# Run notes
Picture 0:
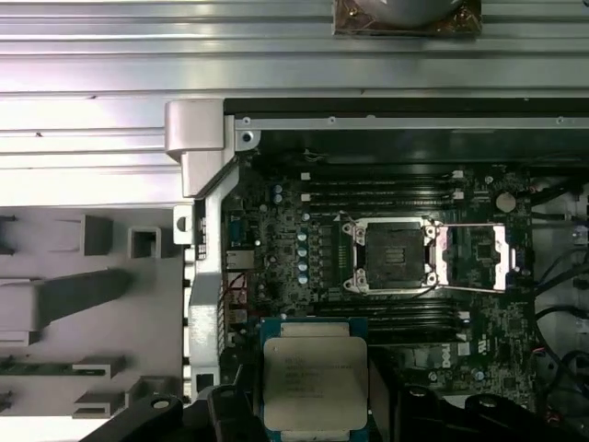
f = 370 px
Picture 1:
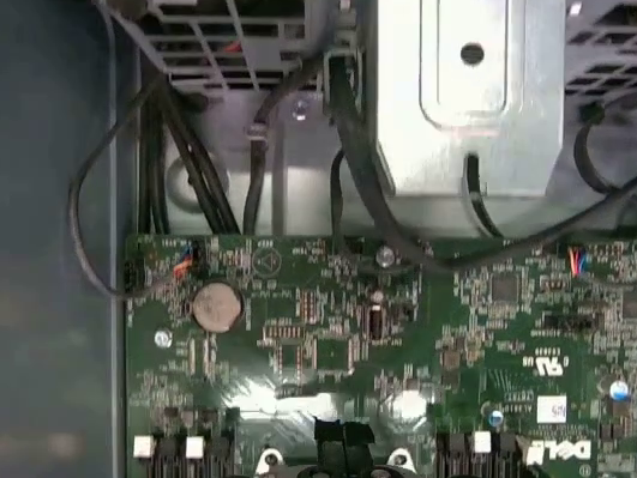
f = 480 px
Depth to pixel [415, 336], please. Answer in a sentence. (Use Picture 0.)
Along the camera's viewing axis, pixel [415, 336] is 358 millimetres out.

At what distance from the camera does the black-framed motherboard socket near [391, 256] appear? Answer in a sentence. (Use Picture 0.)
Relative to the camera, the black-framed motherboard socket near [391, 256] sits at a depth of 360 millimetres.

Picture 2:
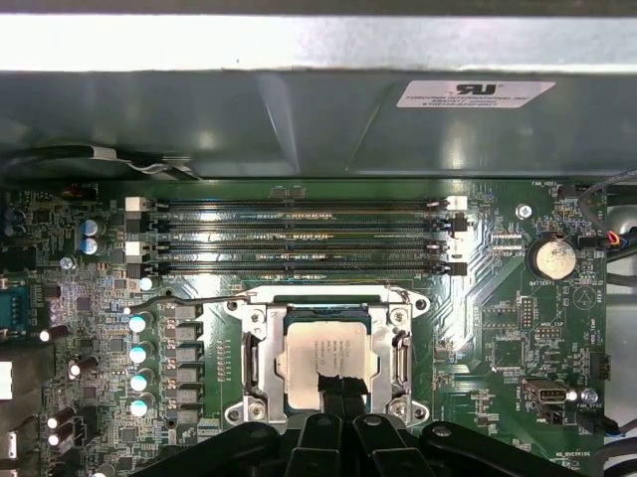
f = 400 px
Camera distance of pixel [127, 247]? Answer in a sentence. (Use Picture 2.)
Seen from the camera, pixel [127, 247] lies at a depth of 180 millimetres.

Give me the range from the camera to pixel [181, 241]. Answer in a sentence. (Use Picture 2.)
The z-distance from the camera to pixel [181, 241] is 196 millimetres.

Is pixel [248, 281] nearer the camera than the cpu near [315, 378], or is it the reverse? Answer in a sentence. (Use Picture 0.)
The nearer to the camera, of pixel [248, 281] and the cpu near [315, 378], is the cpu near [315, 378].

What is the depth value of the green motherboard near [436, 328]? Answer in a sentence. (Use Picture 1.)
The estimated depth of the green motherboard near [436, 328] from the camera is 205 millimetres.

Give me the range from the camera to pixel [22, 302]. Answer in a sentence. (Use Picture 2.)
The camera is separated from pixel [22, 302] by 195 millimetres.

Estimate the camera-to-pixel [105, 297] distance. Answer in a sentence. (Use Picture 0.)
From the lens, pixel [105, 297] is about 339 millimetres away.

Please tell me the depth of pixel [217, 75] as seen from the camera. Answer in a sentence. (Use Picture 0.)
The depth of pixel [217, 75] is 382 millimetres.

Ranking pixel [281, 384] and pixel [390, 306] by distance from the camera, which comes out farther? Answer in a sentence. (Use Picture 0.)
Of pixel [281, 384] and pixel [390, 306], the one farther from the camera is pixel [390, 306].

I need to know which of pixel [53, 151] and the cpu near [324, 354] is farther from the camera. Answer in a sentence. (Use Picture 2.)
Measured from the camera, the farther of pixel [53, 151] and the cpu near [324, 354] is the cpu near [324, 354].

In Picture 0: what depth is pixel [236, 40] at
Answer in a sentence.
Pixel [236, 40] appears at a camera distance of 386 millimetres.

